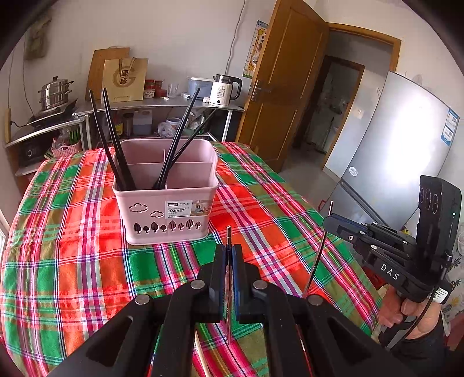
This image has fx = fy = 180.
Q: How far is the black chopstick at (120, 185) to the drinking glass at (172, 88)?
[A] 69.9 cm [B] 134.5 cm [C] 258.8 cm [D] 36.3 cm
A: [B]
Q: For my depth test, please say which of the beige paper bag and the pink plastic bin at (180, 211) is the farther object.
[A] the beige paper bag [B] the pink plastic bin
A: [A]
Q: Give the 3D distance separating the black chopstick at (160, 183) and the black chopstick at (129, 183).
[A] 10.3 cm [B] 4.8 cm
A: [B]
